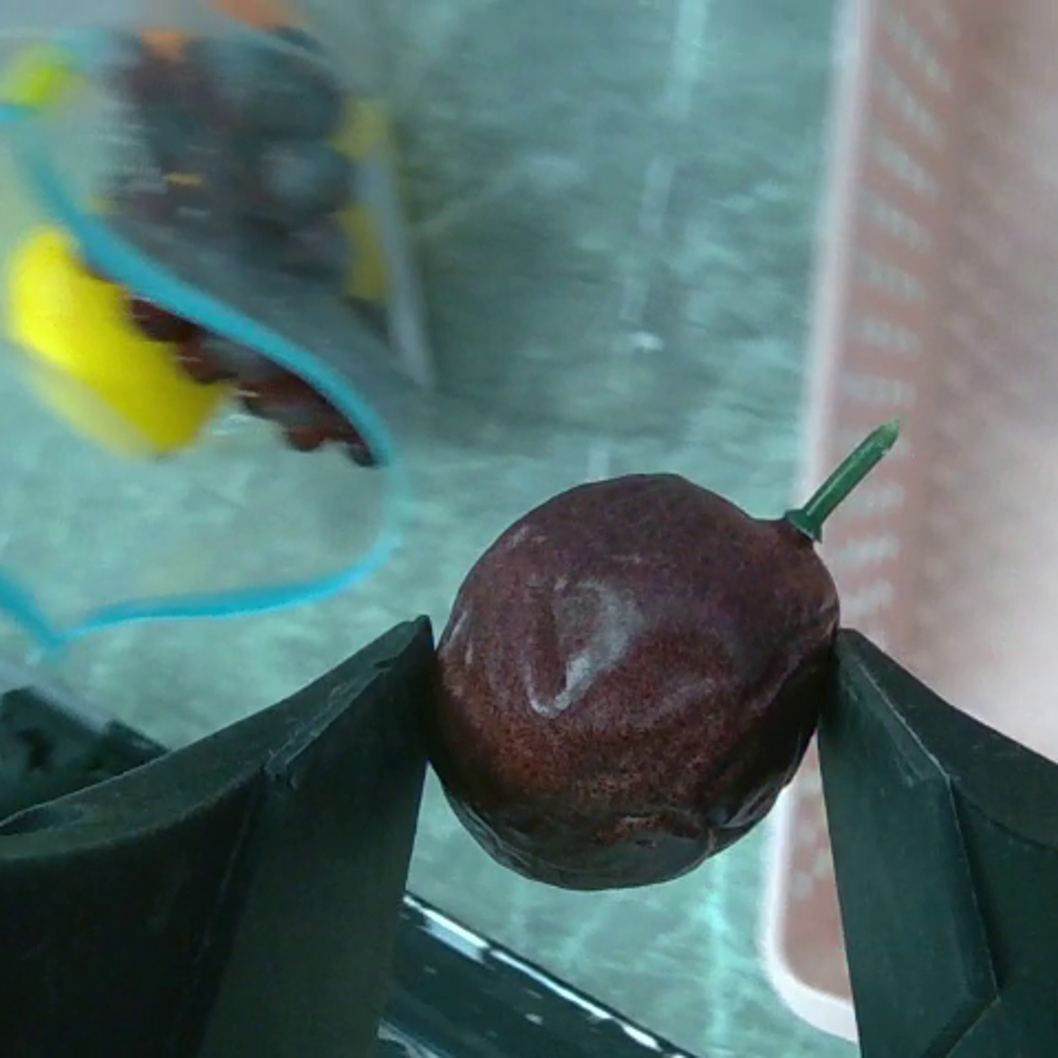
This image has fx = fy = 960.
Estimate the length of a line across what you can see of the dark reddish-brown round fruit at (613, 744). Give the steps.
Actual size ≈ 5.7 cm
Edges: (576, 889), (683, 479)
Size in pixels = √((683 - 576)² + (889 - 479)²) = 424 px
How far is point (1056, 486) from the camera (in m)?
0.283
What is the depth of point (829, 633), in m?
0.129
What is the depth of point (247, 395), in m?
0.298
